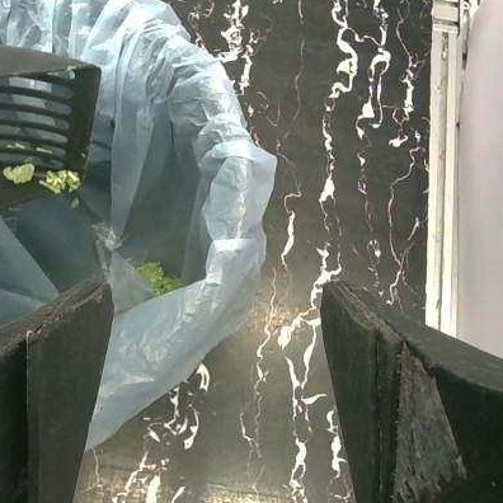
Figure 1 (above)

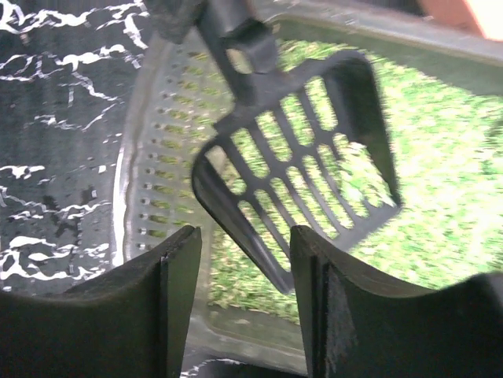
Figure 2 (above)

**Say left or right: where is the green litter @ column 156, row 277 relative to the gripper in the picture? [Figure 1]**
left

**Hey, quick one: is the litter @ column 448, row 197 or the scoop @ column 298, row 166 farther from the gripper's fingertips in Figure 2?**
litter

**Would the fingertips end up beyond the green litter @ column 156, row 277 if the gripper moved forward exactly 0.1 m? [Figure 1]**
no

